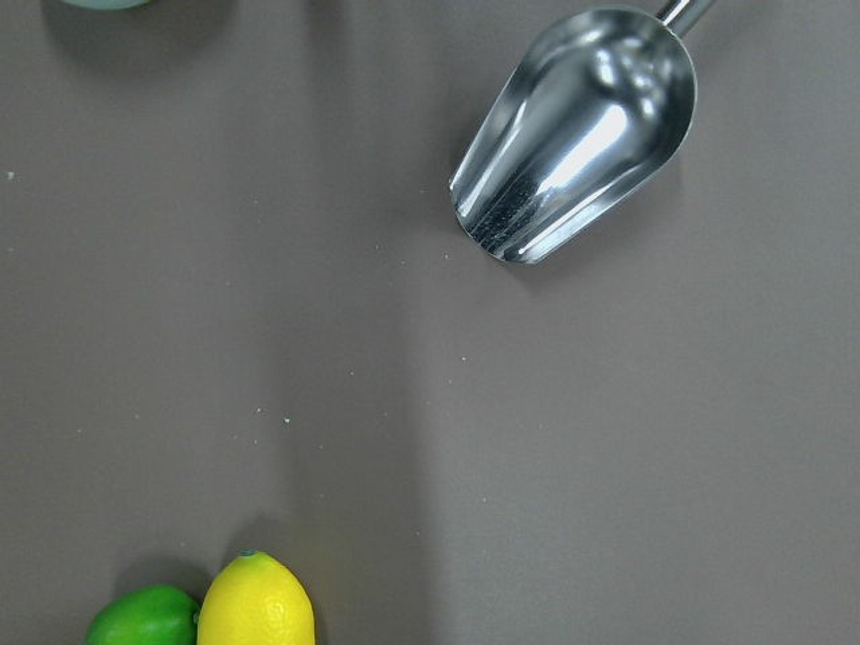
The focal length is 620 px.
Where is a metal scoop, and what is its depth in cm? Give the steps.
Location: (593, 113)
Opposite edges: (516, 68), (660, 167)
Apparent size = sqrt((660 - 516)^2 + (167 - 68)^2) = 175 px
True size: about 9.5 cm
Distance = focal length * true size / apparent size = 620 * 9.5 / 175 = 33.7 cm
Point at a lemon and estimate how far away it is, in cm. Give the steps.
Location: (255, 604)
Opposite edges: (206, 597), (307, 597)
Apparent size = 307 - 206 = 101 px
True size: about 5.6 cm
Distance = focal length * true size / apparent size = 620 * 5.6 / 101 = 34.4 cm
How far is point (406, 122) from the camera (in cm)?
38.2
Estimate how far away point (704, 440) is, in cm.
36.5
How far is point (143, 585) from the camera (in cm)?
40.4
